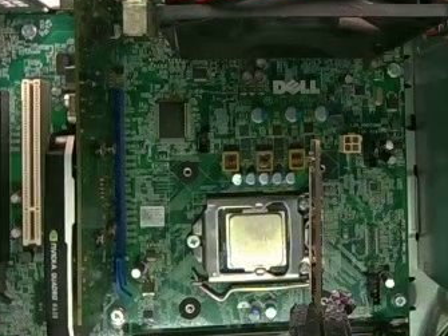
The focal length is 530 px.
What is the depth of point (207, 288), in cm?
29.1
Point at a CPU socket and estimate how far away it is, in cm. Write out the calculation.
Pixel: (250, 241)
Endpoints: (245, 195), (248, 282)
Apparent size = √((248 - 245)² + (282 - 195)²) = 87 px
Physical size ≈ 4.8 cm
Depth = focal length · physical size / apparent size = 530 · 4.8 / 87 = 29.2 cm
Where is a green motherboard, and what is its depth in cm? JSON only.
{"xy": [185, 138], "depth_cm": 29.5}
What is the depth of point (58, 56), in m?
0.290
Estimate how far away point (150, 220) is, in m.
0.292
